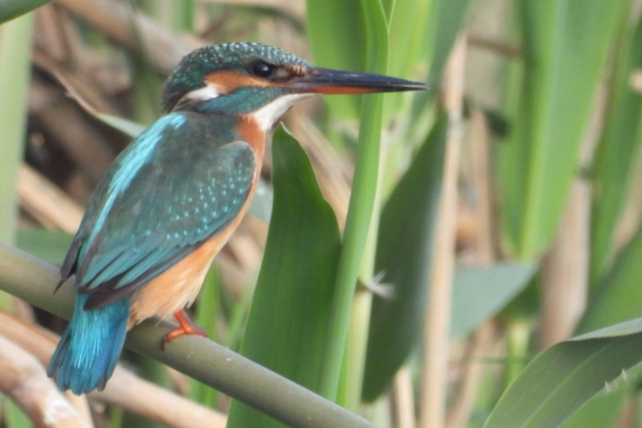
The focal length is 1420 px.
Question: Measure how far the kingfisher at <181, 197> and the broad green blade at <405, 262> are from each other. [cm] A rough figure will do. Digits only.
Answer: 8

